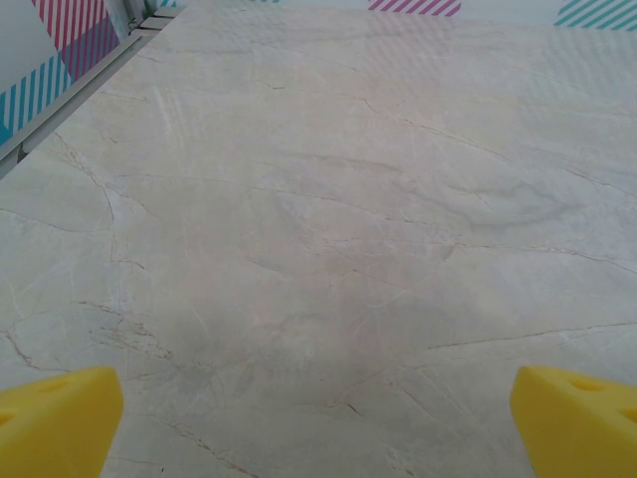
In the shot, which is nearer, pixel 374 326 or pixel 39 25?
pixel 374 326

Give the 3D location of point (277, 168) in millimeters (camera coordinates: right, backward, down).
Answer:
(-21, -229, -42)

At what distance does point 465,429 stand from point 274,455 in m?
0.069

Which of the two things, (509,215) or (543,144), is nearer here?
(509,215)

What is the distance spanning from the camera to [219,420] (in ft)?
0.467

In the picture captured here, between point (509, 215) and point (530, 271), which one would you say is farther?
point (509, 215)

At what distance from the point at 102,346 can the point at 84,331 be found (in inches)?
0.48

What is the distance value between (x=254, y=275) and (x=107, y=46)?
0.374 m

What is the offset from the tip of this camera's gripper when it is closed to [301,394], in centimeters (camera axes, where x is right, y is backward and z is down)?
(-0.5, -5.5, 2.3)

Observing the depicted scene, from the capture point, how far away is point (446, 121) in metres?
0.257

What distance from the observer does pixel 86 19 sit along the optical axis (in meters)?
0.380

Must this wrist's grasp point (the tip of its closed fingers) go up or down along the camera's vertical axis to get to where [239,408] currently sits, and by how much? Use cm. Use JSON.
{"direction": "down", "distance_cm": 2.8}

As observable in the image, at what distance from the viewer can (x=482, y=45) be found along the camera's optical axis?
1.068ft

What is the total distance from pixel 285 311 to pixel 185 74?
22.2 cm

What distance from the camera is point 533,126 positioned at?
9.95 inches

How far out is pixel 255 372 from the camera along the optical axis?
6.04 inches

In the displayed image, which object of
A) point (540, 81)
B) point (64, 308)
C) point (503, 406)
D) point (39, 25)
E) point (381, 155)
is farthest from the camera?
point (39, 25)

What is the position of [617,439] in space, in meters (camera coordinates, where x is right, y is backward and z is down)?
(0.050, -0.064, 0.033)

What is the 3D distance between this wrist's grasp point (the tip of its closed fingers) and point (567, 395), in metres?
0.052

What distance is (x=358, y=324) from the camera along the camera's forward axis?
16.6cm

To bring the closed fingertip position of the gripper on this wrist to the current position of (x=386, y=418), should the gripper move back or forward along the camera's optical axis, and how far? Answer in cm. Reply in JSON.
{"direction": "forward", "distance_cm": 4.9}

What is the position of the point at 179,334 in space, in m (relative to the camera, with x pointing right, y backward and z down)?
(-0.056, -0.164, 0.039)

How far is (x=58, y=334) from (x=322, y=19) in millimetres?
336

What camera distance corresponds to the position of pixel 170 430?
0.460ft

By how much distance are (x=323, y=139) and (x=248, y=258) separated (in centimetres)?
9.9

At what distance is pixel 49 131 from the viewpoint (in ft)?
0.913

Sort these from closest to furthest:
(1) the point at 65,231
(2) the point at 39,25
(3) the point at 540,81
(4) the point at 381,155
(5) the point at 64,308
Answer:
(5) the point at 64,308 < (1) the point at 65,231 < (4) the point at 381,155 < (3) the point at 540,81 < (2) the point at 39,25
